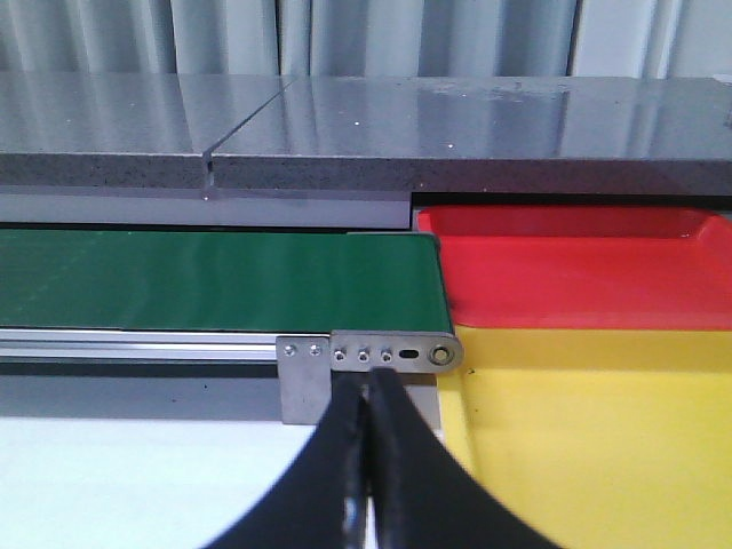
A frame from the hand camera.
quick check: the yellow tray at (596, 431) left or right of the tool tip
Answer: right
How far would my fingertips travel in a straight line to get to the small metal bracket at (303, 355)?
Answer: 23.4 cm
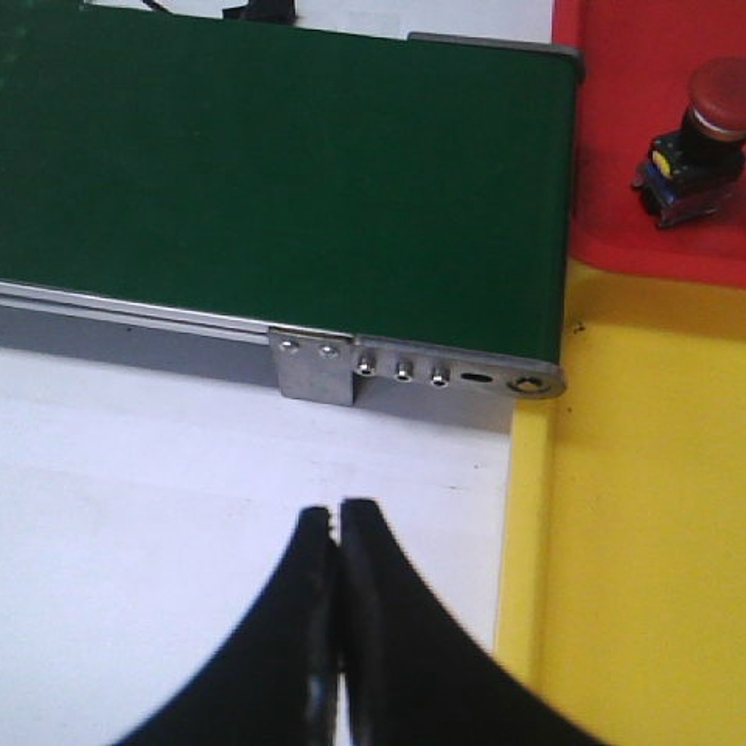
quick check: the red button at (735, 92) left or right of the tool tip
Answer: right
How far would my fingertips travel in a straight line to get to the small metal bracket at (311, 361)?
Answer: 19.2 cm
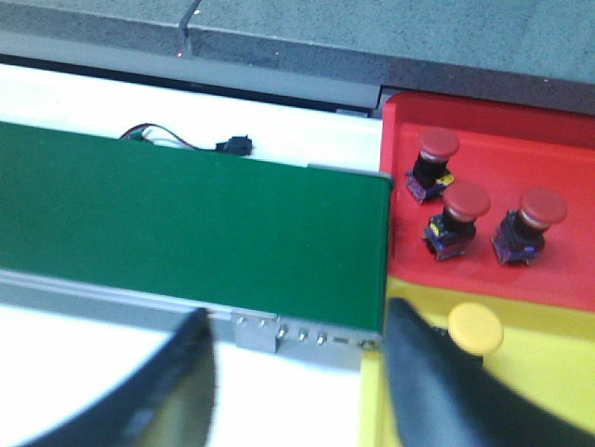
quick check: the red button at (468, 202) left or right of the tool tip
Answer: right
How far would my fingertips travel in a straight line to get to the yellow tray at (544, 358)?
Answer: 34.9 cm
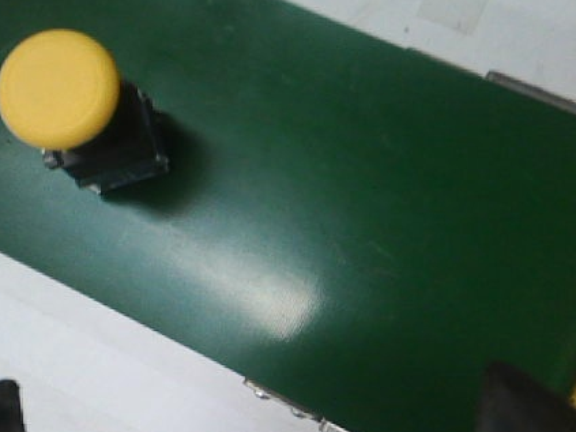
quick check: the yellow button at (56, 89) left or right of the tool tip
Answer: left
